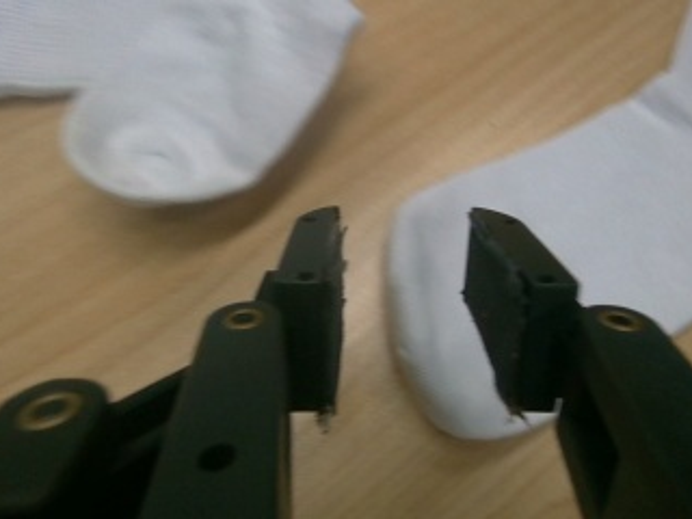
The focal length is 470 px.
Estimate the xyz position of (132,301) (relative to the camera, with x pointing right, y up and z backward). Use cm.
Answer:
(-6.8, -1.3, -15.3)

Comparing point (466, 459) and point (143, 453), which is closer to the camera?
point (143, 453)

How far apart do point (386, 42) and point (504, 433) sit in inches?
6.36

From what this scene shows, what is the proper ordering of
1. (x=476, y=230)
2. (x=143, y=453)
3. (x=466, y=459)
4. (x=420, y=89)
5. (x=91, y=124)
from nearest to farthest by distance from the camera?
(x=143, y=453), (x=476, y=230), (x=466, y=459), (x=91, y=124), (x=420, y=89)

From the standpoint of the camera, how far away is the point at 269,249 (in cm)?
16.1

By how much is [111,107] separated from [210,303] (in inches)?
3.22

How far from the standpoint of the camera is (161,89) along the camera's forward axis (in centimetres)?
17.7

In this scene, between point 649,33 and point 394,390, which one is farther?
point 649,33

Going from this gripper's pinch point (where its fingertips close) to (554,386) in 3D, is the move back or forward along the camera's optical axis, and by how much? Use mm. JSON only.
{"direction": "back", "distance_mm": 32}

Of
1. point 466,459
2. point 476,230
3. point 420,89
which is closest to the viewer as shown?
point 476,230

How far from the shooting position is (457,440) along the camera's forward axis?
134mm

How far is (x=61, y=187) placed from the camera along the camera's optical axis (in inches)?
6.76

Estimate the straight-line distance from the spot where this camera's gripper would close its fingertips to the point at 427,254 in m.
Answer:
0.049

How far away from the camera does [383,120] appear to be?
0.601 feet

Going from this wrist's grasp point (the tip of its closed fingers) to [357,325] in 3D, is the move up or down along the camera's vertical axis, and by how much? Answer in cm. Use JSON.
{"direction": "down", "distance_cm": 1.9}

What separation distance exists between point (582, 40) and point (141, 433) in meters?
0.225

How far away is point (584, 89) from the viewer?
18.9cm

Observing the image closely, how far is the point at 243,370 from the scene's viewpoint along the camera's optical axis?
0.065 meters

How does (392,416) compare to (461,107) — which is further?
(461,107)

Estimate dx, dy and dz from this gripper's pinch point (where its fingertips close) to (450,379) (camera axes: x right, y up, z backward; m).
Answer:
(0.015, -0.035, -0.031)

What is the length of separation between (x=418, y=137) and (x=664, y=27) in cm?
13.5

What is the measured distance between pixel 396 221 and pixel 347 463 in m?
0.080

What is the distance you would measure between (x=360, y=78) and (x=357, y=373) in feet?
0.391

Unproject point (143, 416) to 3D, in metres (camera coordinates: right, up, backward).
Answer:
(-0.029, -0.023, -0.069)

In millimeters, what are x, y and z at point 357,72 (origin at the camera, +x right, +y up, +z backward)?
(5, 77, -193)

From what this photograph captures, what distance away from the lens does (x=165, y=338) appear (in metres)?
0.148

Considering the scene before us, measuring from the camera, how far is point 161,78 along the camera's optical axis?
0.179 m
